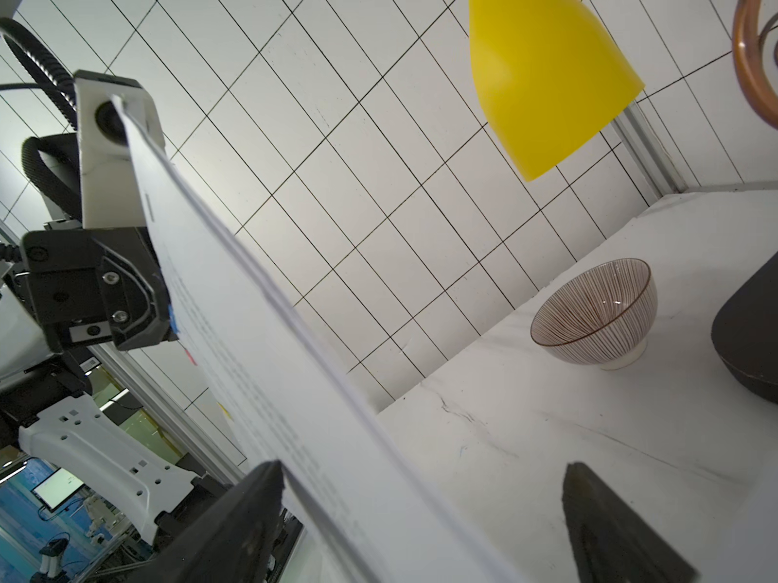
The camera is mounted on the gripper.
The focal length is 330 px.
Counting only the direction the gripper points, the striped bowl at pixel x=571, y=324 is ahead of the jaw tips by 0.235 metres.
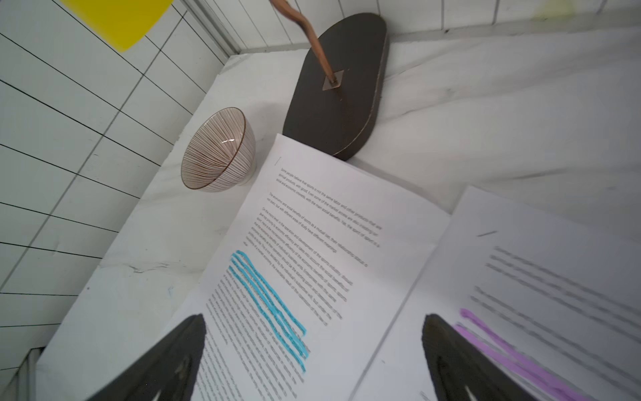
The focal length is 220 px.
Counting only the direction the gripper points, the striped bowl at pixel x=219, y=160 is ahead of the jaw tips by 0.262 metres.
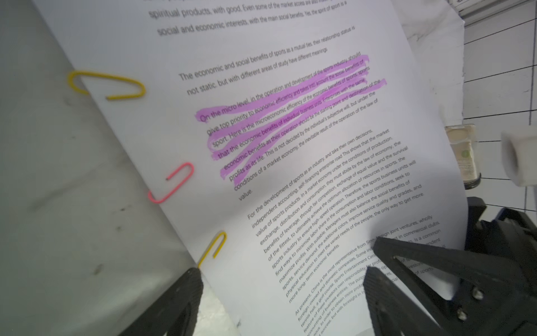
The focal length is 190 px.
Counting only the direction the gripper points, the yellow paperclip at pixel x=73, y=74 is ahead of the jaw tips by 0.014 metres.
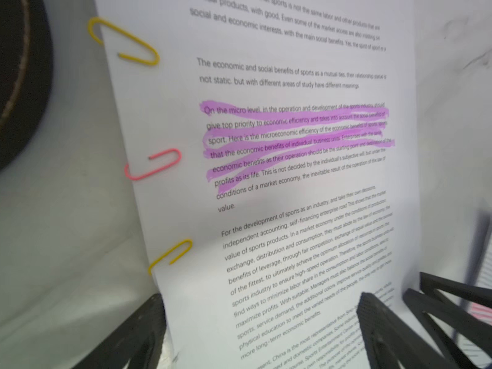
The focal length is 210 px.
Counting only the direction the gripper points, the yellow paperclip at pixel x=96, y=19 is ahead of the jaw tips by 0.032 metres.
